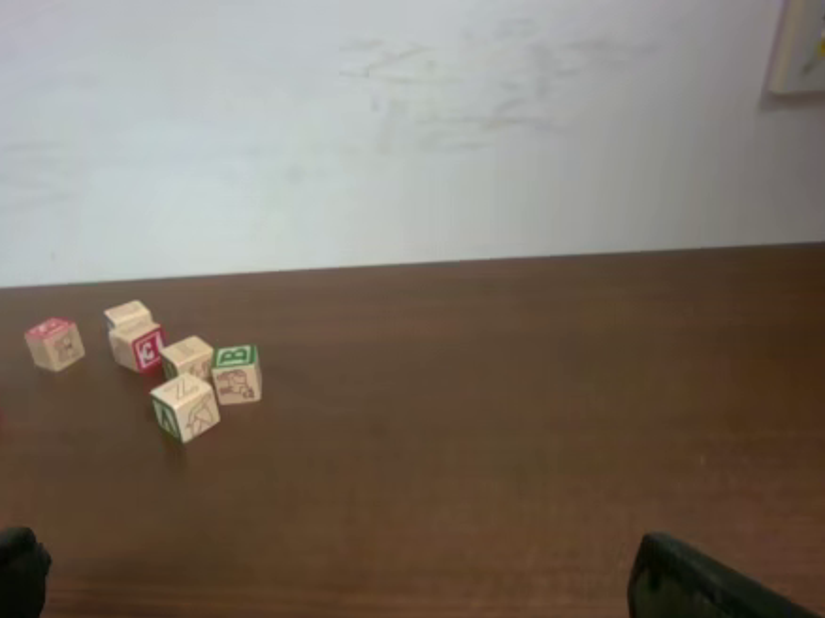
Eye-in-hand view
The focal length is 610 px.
> For a 0.02 meters opening, is the tan block seen at (185,404) narrow enough?
no
